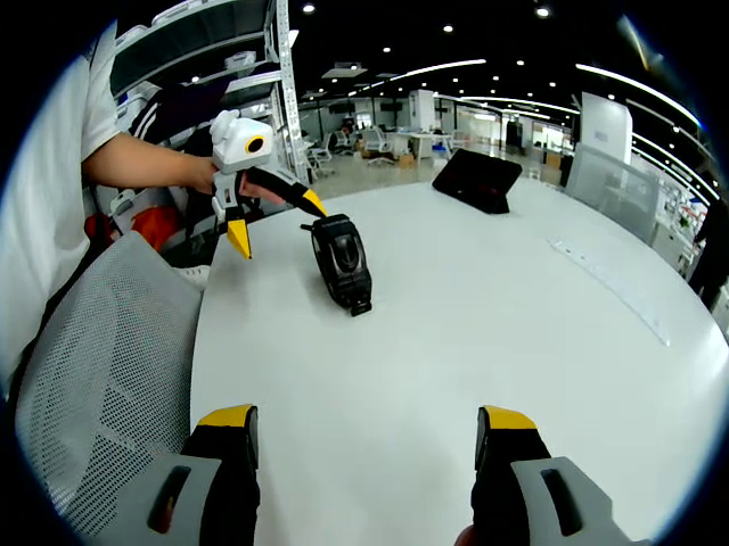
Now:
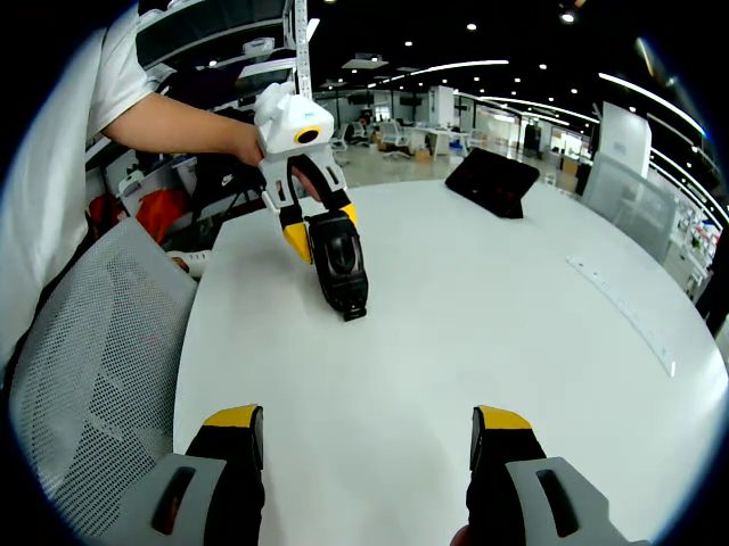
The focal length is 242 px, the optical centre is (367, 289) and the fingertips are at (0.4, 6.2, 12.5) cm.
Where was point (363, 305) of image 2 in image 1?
[368, 300]
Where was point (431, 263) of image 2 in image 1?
[425, 260]
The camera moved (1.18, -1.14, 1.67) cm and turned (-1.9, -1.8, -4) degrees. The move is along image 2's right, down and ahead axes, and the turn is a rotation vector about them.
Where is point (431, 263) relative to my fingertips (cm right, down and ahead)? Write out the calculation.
In image 1: (425, 260)
Lens distortion: small
Corrected for the turn = (425, 260) rotated by (1.9, 1.8, 4) degrees = (436, 256)
Disparity in y = 256 - 263 = -7 px, too small to triangulate
Estimated depth ≈ 30.7 cm
Right of the camera ≈ 8.3 cm
Down from the camera ≈ -3.5 cm
From the fingertips = (right, down, depth) - fingertips = (8.3, -3.5, 30.7) - (0.4, 6.2, 12.5) = (7.9, -9.7, 18.2) cm
Is that point where the fingertips would close? no
